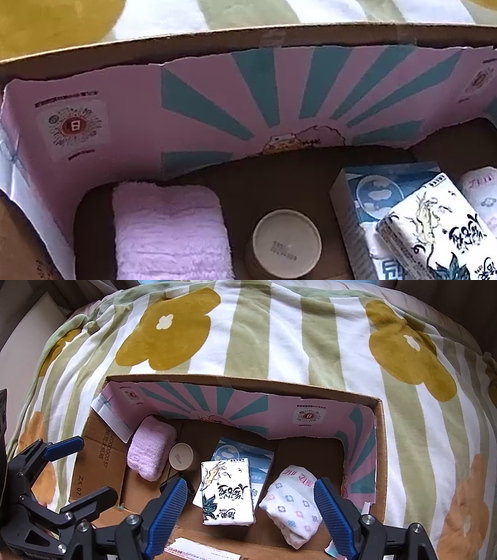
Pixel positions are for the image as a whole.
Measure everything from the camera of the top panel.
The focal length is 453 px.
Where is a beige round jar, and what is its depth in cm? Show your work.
Location: (286, 244)
Opposite edges: (250, 236), (316, 263)
Size in pixels = √((316 - 250)² + (263 - 236)²) = 71 px
Physical size ≈ 3.5 cm
Depth = focal length × physical size / size in pixels = 453 × 3.5 / 71 = 22.3 cm
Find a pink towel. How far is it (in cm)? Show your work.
Location: (171, 273)
Opposite edges: (115, 272), (233, 266)
Size in pixels = √((233 - 115)² + (272 - 266)²) = 118 px
Physical size ≈ 5.1 cm
Depth = focal length × physical size / size in pixels = 453 × 5.1 / 118 = 19.6 cm
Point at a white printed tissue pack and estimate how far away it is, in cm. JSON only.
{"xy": [444, 258], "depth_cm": 18.8}
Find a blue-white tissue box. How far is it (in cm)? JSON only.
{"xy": [363, 232], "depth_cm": 21.8}
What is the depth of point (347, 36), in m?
0.184
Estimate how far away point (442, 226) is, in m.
0.196
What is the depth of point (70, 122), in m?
0.182
